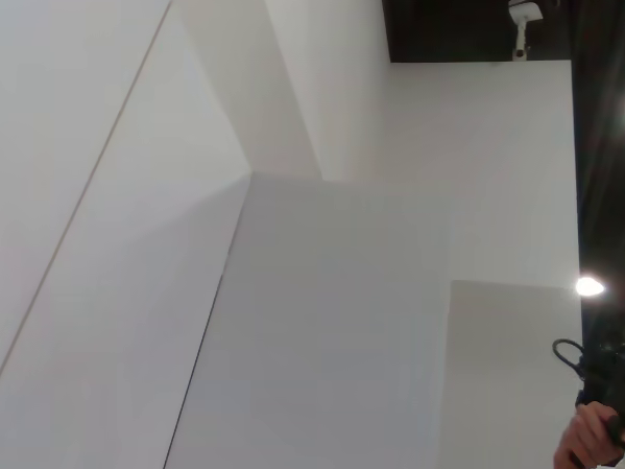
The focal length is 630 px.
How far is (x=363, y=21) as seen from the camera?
2.07m

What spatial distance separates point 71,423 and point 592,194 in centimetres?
355.4

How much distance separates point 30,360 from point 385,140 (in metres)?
1.82

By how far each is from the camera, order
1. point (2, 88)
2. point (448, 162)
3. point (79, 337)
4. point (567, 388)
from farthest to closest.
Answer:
point (448, 162)
point (567, 388)
point (79, 337)
point (2, 88)

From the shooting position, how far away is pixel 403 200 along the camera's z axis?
3.711 ft

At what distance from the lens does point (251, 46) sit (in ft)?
4.04

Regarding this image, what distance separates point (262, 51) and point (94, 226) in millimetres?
663

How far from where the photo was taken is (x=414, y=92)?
7.962 ft

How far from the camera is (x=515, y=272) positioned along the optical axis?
6.459 ft

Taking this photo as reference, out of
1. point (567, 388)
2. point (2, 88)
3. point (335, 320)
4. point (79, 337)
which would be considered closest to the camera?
point (2, 88)

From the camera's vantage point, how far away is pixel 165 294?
908 millimetres

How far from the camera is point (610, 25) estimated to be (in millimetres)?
2861

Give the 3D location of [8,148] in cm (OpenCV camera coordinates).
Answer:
(-29.4, -8.3, 62.1)

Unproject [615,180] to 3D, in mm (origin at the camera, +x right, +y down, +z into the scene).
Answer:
(1684, -303, 3580)

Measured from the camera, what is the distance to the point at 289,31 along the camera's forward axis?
1.43m

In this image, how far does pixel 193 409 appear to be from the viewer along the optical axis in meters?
0.97

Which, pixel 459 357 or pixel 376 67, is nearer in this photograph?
pixel 459 357

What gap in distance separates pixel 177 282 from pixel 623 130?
9.923ft

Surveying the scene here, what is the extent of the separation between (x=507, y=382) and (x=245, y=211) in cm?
104.5

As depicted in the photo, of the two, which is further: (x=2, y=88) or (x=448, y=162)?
(x=448, y=162)

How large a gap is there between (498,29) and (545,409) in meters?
1.37

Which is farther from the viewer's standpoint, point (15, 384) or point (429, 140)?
point (429, 140)

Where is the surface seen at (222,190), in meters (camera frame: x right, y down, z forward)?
(-0.152, -0.074, 1.072)
